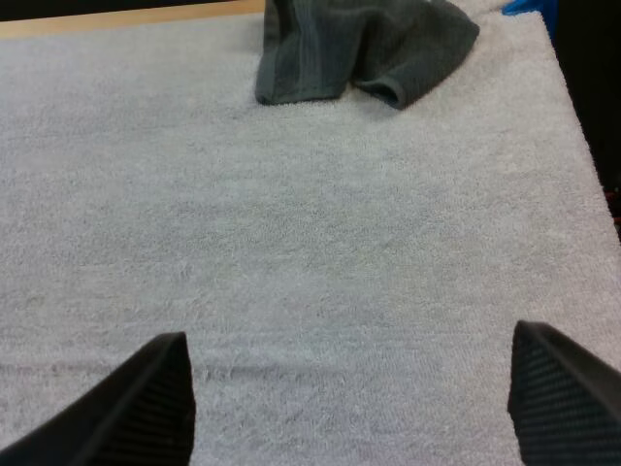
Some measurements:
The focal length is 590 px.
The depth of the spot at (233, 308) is 39.5 centimeters.
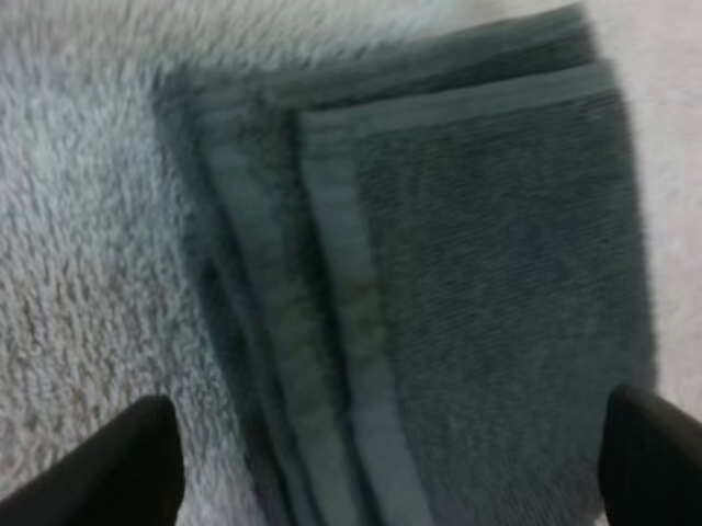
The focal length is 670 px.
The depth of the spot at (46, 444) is 13.1 centimeters.
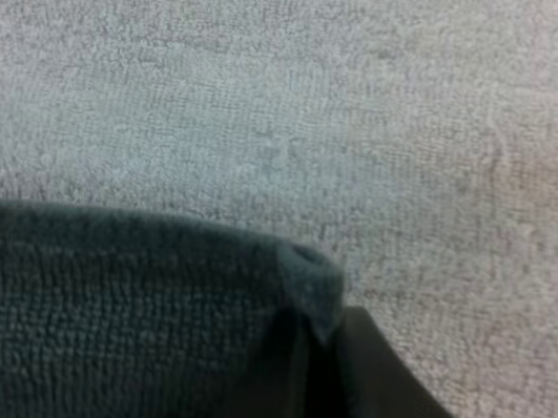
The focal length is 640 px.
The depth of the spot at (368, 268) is 18.2 centimeters.
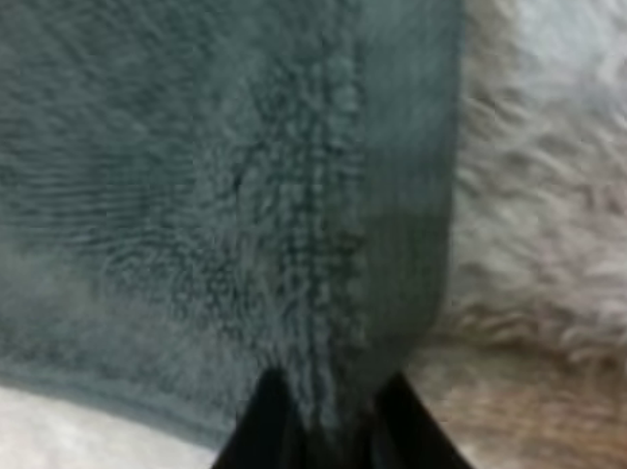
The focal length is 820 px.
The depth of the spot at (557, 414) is 10.7 centimeters.
